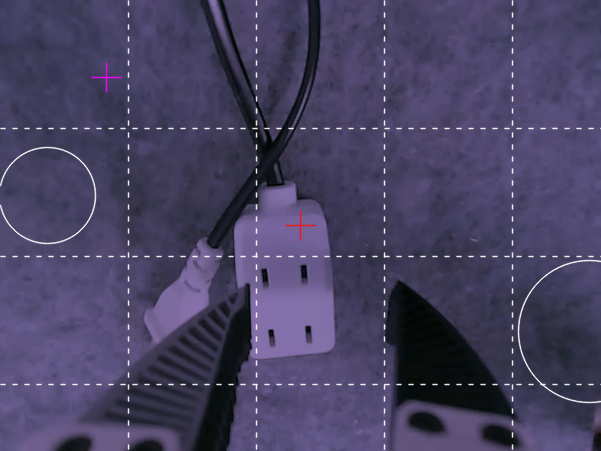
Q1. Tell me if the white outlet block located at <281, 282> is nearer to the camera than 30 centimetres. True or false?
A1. True.

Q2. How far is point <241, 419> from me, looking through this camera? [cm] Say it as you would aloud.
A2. Eighteen centimetres.

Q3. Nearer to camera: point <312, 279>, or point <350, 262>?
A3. Point <312, 279>.

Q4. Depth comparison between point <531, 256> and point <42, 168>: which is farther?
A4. Point <531, 256>.

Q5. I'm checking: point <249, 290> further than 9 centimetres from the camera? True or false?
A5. True.

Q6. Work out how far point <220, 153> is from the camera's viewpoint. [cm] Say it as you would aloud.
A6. Fourteen centimetres.

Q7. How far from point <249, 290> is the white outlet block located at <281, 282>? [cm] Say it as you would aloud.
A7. One centimetre.

